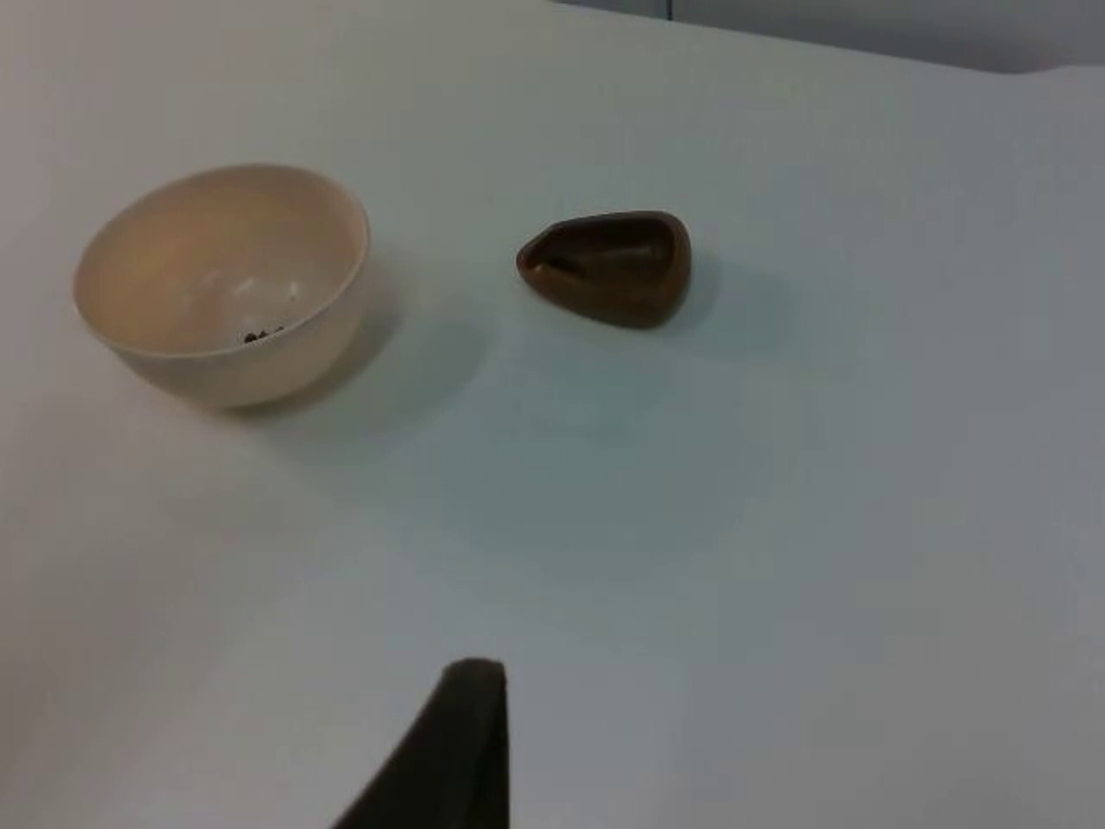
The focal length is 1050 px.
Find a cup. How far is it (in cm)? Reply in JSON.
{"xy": [608, 266], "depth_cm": 57.6}
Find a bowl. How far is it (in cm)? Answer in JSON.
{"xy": [227, 284], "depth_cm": 58.9}
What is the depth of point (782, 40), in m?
0.735
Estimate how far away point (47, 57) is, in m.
0.808
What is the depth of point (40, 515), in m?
0.513
